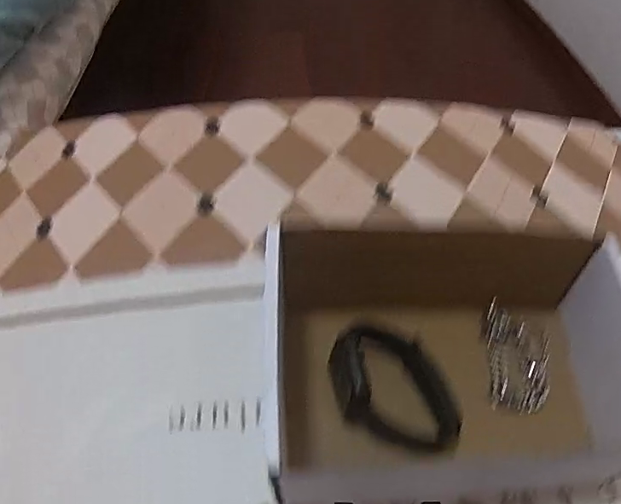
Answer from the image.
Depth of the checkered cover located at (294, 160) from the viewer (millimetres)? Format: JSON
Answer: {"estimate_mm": 383}
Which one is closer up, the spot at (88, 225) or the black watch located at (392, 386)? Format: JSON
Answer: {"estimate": "black watch located at (392, 386)"}
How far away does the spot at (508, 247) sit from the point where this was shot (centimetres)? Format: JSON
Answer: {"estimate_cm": 26.3}
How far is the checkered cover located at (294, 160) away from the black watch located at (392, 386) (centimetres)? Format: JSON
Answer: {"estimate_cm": 18.8}
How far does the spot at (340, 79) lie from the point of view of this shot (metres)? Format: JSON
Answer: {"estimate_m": 1.265}
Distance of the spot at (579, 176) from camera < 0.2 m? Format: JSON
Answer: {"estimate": false}
